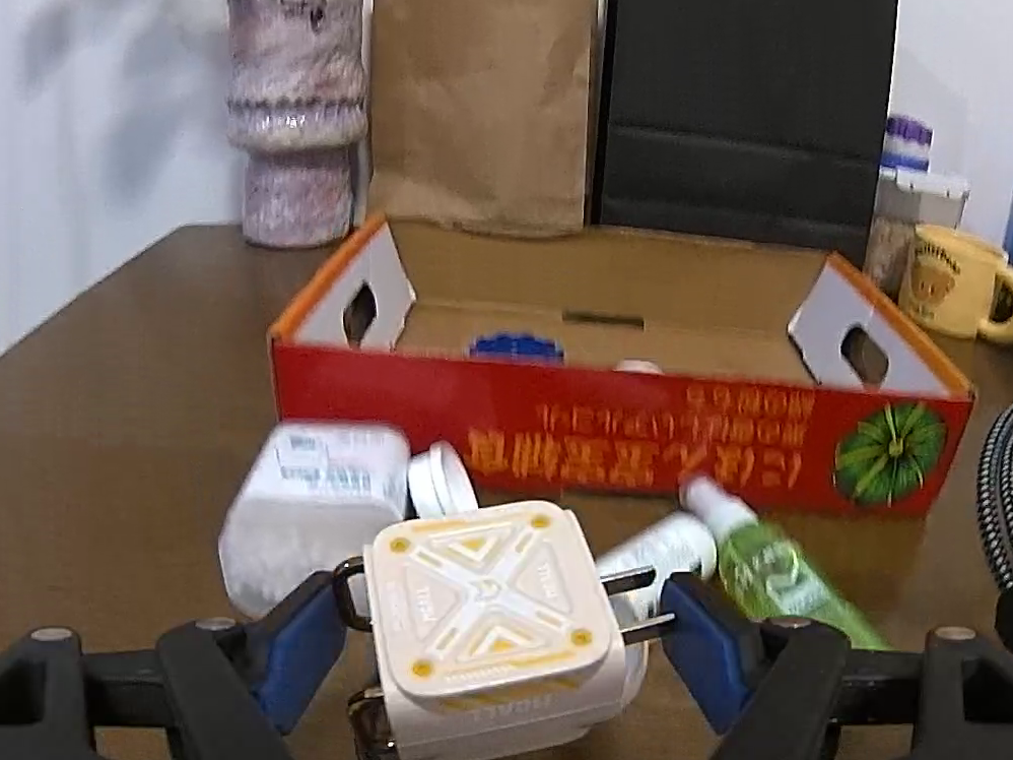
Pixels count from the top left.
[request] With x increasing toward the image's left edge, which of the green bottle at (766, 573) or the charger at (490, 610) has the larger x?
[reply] the charger
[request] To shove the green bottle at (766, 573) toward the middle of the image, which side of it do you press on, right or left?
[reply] right
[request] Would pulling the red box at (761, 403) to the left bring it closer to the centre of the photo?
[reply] yes
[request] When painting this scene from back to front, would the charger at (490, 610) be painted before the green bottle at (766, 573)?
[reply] no
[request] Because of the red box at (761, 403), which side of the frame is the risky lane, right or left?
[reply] right
